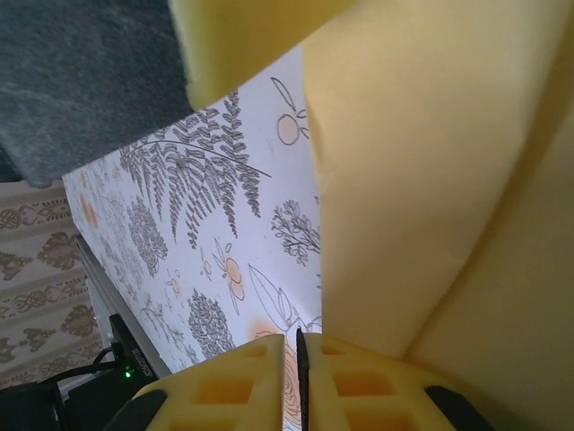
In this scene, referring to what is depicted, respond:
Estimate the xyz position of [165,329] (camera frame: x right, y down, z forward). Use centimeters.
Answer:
(-8.9, 8.2, 25.0)

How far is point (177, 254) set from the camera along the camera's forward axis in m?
0.184

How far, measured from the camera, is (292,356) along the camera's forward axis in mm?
118

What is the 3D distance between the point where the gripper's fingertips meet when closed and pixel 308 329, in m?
0.014

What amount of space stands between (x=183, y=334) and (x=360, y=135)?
190 mm

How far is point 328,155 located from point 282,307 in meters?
0.058

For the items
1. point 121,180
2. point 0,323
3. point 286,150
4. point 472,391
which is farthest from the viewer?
point 0,323

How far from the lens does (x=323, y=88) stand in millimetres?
76

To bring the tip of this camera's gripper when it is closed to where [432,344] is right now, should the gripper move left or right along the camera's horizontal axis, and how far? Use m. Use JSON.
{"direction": "right", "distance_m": 0.028}

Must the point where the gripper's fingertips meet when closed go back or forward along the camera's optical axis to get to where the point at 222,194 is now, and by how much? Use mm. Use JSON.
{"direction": "forward", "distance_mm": 34}

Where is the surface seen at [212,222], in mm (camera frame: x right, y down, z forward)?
(-31, 3, 141)

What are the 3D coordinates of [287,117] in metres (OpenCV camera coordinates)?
(-0.001, -0.025, 0.089)

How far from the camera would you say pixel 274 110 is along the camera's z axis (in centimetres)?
9.2

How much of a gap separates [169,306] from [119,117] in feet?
0.639

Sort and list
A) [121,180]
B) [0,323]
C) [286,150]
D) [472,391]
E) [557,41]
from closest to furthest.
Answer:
[557,41]
[472,391]
[286,150]
[121,180]
[0,323]

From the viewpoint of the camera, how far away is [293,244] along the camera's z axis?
10.1cm

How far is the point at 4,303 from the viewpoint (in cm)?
53.2

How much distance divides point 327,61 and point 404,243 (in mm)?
41

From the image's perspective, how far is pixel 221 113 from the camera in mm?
113

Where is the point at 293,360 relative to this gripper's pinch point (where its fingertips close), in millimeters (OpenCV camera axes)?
(0, 14, 25)

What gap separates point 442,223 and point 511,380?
1.16 inches

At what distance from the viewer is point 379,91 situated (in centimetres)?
6.5

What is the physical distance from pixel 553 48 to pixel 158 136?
0.152m

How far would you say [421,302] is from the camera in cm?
7.0

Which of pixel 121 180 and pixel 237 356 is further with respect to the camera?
pixel 121 180

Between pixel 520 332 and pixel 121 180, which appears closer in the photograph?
pixel 520 332
